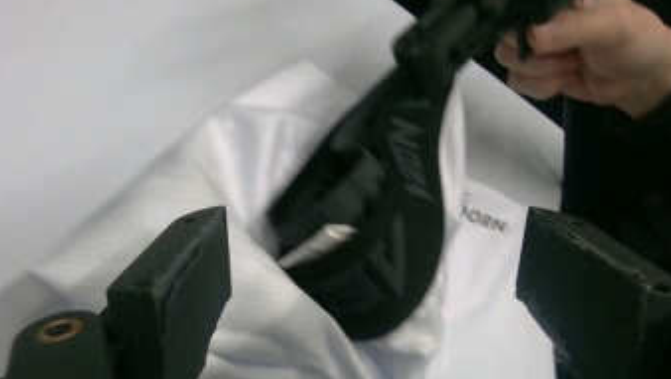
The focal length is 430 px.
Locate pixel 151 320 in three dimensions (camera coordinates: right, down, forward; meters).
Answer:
(-0.028, 0.020, 0.064)

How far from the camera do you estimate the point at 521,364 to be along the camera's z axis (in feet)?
0.713

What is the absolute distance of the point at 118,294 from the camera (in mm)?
63

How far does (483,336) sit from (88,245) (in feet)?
0.606

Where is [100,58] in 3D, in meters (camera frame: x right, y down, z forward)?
(-0.117, -0.065, 0.216)

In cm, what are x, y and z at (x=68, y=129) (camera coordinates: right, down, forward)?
(-11.3, -2.5, 18.3)

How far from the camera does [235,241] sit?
137 millimetres

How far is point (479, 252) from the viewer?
25.8 cm

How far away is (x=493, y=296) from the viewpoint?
240 mm

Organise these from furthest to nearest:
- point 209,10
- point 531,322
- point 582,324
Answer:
point 209,10
point 531,322
point 582,324

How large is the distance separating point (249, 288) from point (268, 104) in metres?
0.147

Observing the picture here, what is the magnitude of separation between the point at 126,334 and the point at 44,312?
0.096m

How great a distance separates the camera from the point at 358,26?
0.370 meters

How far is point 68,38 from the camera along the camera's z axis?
0.214 meters

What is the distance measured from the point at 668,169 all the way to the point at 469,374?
241mm

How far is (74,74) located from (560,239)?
0.213 m

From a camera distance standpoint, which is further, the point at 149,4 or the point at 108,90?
the point at 149,4

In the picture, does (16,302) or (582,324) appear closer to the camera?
(582,324)

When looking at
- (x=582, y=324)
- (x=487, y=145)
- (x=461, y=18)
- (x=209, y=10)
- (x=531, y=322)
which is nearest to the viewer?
(x=582, y=324)

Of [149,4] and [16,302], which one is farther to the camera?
[149,4]

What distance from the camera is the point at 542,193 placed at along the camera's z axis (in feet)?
1.113

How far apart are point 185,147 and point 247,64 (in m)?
0.086

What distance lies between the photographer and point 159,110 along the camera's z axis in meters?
0.213
